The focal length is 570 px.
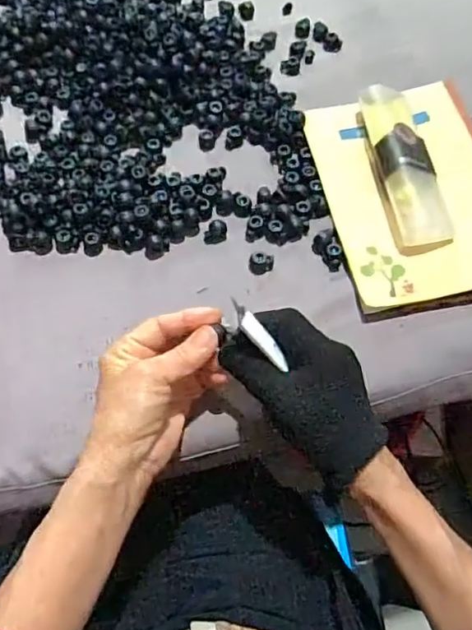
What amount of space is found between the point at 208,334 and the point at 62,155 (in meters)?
0.252

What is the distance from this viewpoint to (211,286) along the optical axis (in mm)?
457

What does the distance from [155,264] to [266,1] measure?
1.162 feet

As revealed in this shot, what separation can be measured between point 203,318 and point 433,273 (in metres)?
0.192

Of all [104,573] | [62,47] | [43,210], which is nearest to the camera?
[104,573]

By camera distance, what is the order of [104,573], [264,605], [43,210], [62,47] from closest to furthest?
1. [104,573]
2. [264,605]
3. [43,210]
4. [62,47]

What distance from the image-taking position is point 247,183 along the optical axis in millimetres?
498

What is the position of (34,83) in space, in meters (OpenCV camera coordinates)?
(-0.192, -0.220, 0.538)

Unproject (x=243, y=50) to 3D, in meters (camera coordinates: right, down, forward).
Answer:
(0.008, -0.265, 0.567)

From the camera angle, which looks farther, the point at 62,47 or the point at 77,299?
the point at 62,47

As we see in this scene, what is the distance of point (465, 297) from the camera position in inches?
17.16

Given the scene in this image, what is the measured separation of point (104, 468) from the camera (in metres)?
0.324

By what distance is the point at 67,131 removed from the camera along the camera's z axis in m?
0.518

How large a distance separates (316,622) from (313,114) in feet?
1.375

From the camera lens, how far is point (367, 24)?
586 millimetres

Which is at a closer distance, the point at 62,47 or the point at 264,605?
the point at 264,605

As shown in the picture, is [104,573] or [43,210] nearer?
[104,573]

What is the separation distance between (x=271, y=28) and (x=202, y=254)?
0.961ft

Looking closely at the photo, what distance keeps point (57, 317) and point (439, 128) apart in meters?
0.371

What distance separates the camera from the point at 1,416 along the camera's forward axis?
1.339 ft

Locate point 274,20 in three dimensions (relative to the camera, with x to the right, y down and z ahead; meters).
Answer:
(0.041, -0.314, 0.605)

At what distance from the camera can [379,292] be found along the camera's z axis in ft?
1.433

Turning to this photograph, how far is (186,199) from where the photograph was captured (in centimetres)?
47.5
